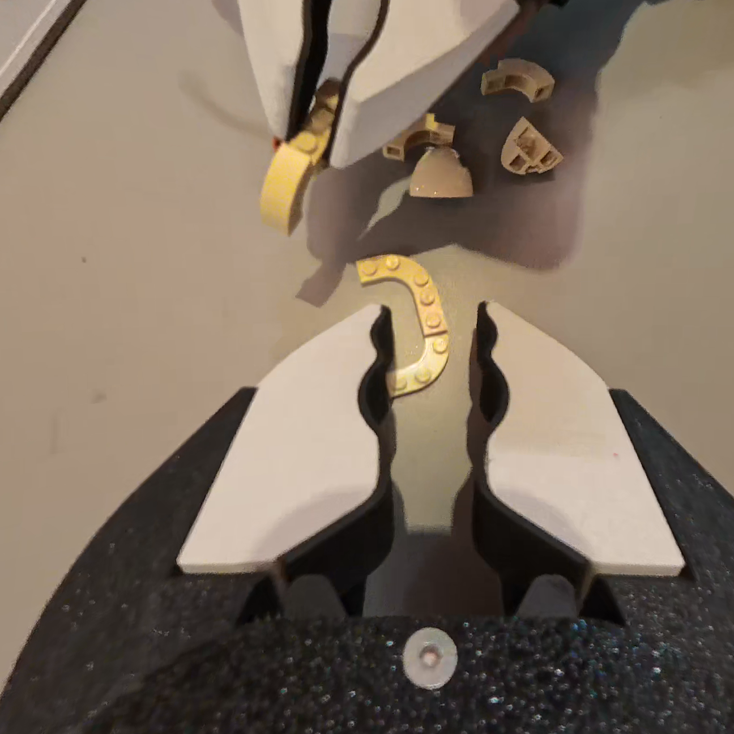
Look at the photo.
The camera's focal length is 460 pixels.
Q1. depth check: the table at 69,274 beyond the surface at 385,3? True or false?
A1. true

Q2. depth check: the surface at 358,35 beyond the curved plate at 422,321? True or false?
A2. true

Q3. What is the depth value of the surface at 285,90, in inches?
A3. Roughly 4.2 in from the viewpoint.

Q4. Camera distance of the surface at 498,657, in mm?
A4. That's 49 mm.

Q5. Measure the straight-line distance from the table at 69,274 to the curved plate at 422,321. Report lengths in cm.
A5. approx 12.1 cm

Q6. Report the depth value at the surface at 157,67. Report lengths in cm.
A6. 18.4 cm or so.

